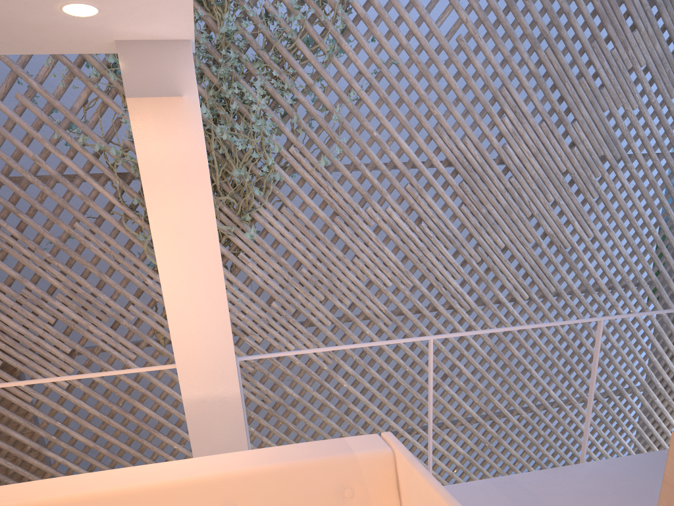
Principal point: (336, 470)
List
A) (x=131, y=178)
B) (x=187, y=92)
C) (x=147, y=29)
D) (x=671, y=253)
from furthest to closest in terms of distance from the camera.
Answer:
(x=671, y=253) → (x=131, y=178) → (x=187, y=92) → (x=147, y=29)

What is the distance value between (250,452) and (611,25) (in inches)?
135

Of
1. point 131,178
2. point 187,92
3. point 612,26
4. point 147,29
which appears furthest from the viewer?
point 612,26

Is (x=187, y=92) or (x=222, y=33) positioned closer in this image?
(x=187, y=92)

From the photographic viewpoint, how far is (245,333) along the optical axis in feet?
9.79

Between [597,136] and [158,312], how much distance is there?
3.10m

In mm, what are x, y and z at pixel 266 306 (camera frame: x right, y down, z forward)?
(-380, -880, 2905)

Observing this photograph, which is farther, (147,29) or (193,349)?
(193,349)

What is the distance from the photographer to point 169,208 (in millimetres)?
1222

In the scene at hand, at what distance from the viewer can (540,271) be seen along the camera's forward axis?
11.1 ft

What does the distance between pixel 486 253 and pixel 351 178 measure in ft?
3.07

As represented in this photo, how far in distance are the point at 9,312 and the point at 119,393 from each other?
594mm

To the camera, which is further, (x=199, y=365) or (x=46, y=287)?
(x=46, y=287)

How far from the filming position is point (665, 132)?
3.39 metres

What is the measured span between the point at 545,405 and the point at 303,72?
8.14 ft

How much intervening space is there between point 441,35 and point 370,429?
110 inches

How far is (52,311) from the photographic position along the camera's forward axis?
102 inches

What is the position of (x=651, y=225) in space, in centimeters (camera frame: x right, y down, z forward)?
(205, -159, 352)

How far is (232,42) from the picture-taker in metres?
2.43

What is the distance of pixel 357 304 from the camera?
10.1ft

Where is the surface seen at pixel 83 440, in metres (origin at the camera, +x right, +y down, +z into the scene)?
(-1.33, -0.16, 2.85)

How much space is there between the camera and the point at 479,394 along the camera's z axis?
3.65 meters

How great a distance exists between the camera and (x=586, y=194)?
3286mm
